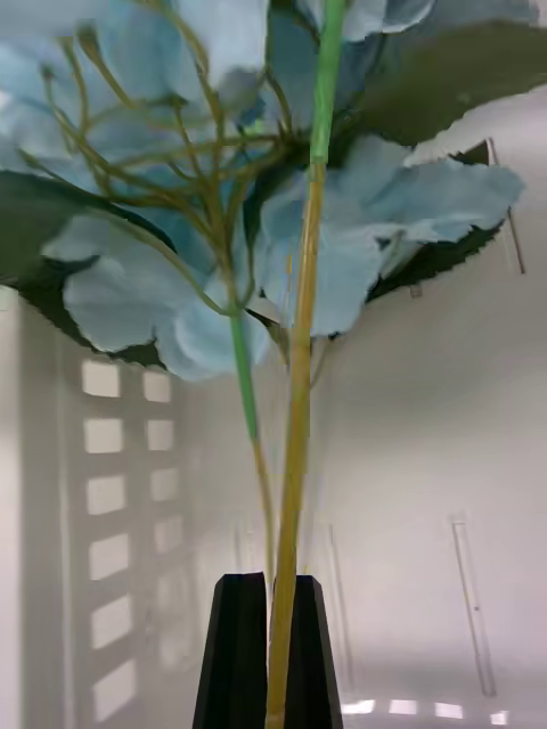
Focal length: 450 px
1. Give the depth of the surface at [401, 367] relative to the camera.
221 millimetres, roughly.
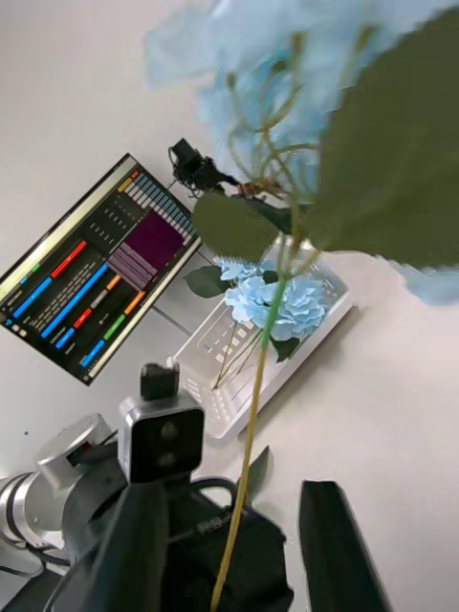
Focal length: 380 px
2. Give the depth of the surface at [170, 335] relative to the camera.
2506 millimetres, roughly.
